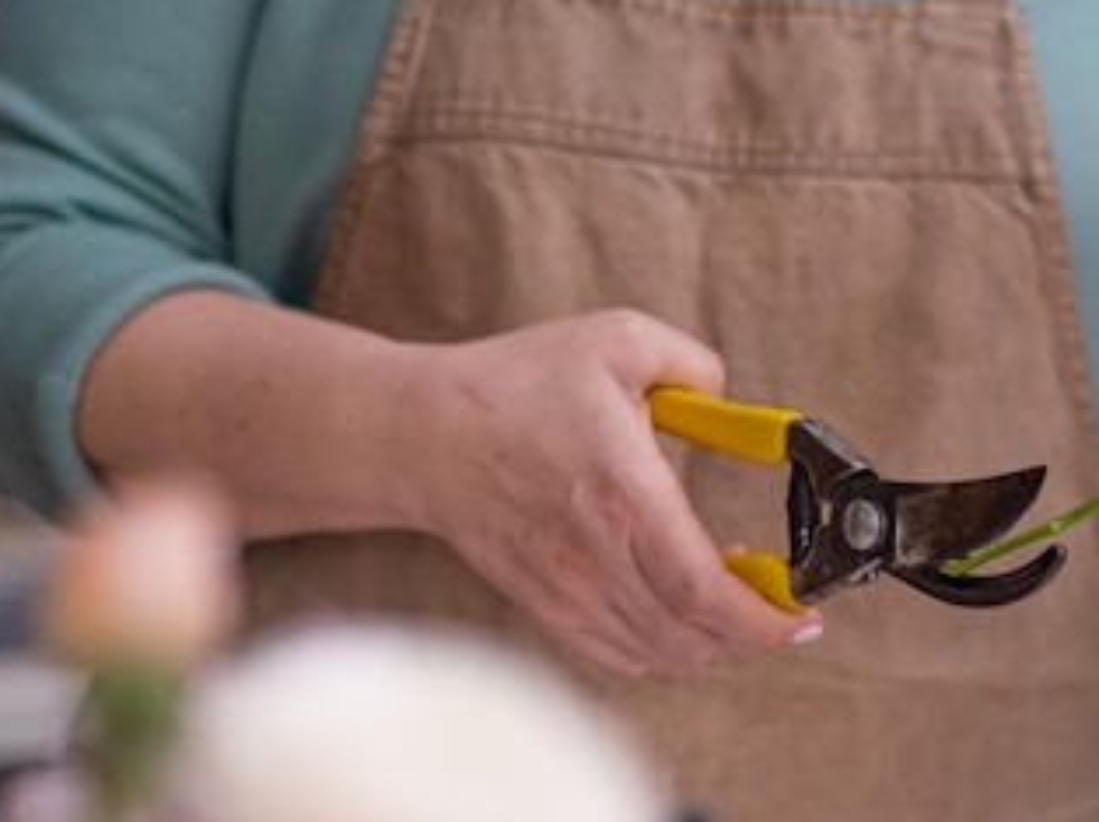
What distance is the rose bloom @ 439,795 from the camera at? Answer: 92.3 centimeters
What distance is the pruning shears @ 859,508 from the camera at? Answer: 146.9 centimeters
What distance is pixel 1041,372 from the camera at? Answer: 173.9 centimeters
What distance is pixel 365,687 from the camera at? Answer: 93.0 centimeters
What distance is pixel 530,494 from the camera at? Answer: 149.4 centimeters
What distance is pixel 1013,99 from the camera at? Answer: 172.5 centimeters
